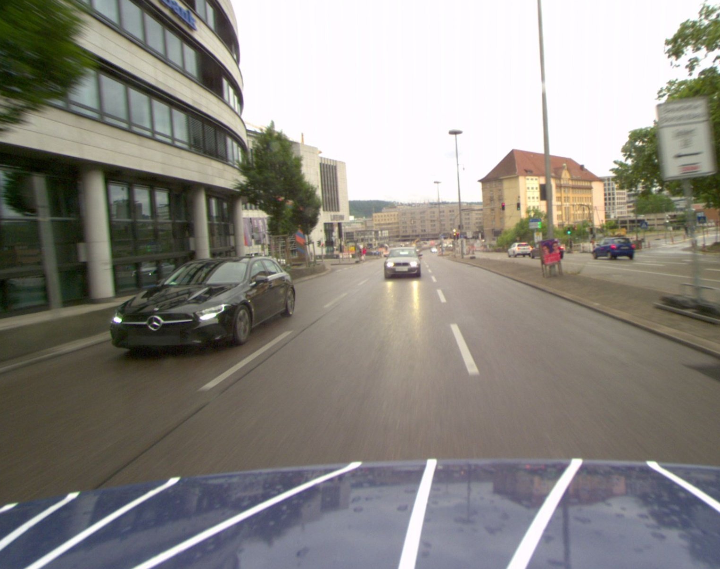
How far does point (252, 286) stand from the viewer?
8.46m

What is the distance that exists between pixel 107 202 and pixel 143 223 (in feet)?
7.51

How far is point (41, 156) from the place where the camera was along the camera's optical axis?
14.4 meters

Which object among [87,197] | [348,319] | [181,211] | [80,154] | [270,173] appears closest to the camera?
[348,319]

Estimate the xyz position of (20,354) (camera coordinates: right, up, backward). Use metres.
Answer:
(-4.83, -0.96, -7.39)

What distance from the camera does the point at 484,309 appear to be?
10203 mm

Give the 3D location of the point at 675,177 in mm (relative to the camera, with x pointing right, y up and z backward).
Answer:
(5038, 1670, -5964)

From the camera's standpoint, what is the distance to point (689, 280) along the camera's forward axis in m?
12.2

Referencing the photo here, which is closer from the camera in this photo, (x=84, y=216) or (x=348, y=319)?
(x=348, y=319)

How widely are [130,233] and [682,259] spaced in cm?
2894

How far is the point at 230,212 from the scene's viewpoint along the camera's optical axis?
3157cm

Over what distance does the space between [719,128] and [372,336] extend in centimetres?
2513

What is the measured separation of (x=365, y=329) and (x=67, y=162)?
12.7 metres

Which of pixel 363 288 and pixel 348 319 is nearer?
pixel 348 319

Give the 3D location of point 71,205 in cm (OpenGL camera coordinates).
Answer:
(-997, 288, -1708)

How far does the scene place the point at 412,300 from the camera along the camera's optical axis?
40.8 feet

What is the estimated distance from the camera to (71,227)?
17089 millimetres

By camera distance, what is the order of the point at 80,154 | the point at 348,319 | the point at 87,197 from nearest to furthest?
1. the point at 348,319
2. the point at 80,154
3. the point at 87,197

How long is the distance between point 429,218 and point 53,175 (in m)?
58.8

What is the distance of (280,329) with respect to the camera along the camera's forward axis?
30.8 ft

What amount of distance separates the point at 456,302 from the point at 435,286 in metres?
4.43

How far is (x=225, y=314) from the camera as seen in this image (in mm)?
7041

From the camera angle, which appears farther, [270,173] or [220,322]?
[270,173]
